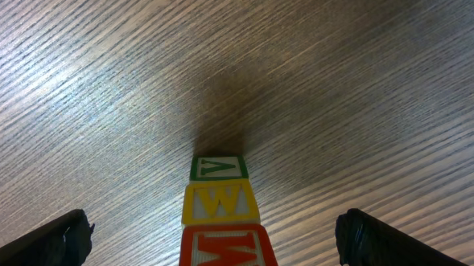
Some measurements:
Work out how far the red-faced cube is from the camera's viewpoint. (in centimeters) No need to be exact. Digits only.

9

